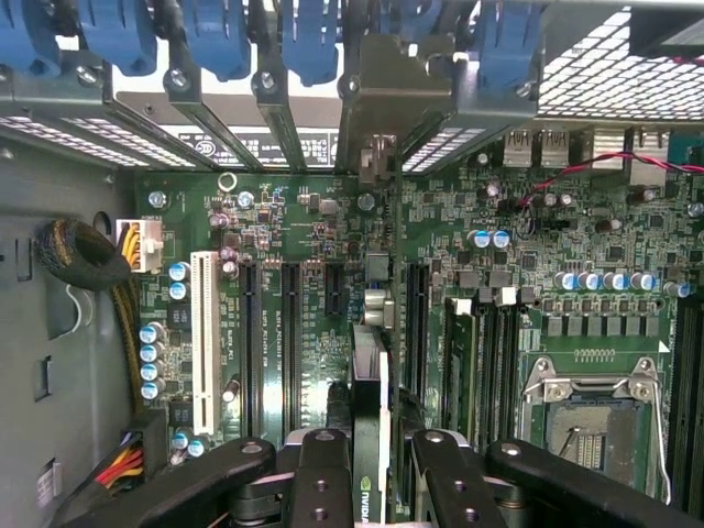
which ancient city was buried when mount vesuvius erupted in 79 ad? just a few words pompeii, along with herculaneum
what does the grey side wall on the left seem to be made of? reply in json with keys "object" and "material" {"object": "grey side wall", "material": "metal"}
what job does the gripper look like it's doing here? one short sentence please it seems to be putting a card into a computer's motherboard or taking it out.
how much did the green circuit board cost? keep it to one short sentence i can't tell what it cost from a photo.
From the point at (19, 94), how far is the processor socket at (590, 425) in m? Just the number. 0.268
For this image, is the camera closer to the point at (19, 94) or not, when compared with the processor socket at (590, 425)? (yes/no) Yes
